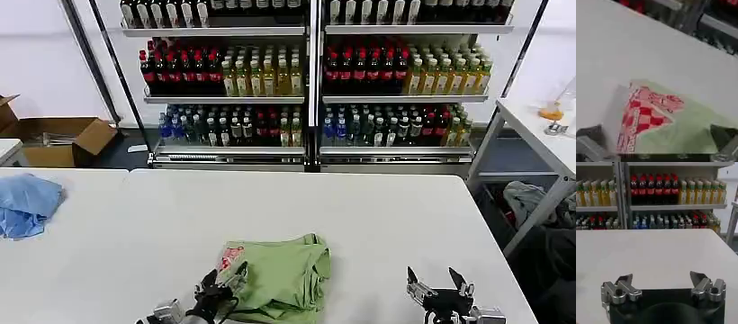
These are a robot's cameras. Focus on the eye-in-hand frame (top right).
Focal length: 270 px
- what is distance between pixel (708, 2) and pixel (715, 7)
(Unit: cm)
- 12.8 cm
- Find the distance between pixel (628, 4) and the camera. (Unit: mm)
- 1299 mm
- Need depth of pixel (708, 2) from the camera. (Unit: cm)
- 119.9 cm
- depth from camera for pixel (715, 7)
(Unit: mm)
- 1313 mm
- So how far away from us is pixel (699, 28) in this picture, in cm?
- 153.4 cm
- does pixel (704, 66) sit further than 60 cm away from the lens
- nope
